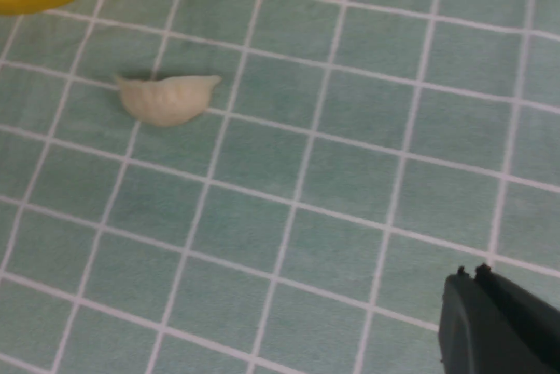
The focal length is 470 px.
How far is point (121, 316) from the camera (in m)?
0.238
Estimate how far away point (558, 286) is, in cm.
21.1
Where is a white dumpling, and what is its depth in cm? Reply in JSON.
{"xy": [164, 102], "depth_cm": 23.6}
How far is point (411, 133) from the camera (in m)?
0.237
